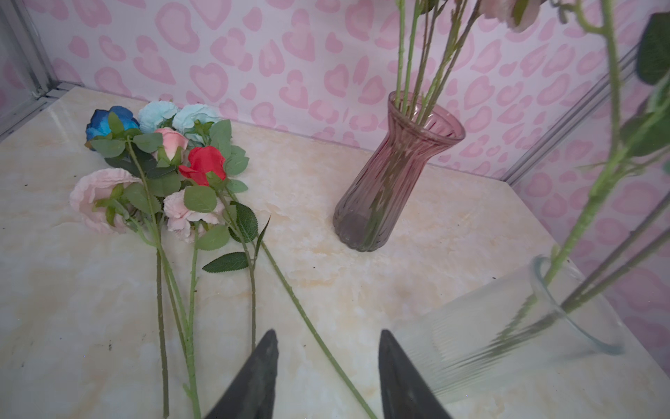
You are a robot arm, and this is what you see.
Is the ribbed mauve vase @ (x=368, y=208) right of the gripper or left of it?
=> Right
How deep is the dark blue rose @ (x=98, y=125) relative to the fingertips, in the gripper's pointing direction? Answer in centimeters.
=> 30 centimeters
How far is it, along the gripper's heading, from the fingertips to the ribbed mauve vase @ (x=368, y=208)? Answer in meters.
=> 0.24 meters
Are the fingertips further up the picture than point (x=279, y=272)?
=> No
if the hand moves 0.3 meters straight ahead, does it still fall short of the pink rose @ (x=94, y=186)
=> No
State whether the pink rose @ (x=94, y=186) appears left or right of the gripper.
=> Left
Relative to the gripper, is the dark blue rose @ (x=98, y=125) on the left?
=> Yes
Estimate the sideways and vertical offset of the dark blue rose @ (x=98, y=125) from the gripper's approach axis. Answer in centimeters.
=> Left by 33 centimeters and up by 4 centimeters
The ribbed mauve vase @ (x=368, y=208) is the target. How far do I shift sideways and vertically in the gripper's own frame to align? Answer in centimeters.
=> Right by 6 centimeters and down by 6 centimeters
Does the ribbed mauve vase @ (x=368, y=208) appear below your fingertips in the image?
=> No
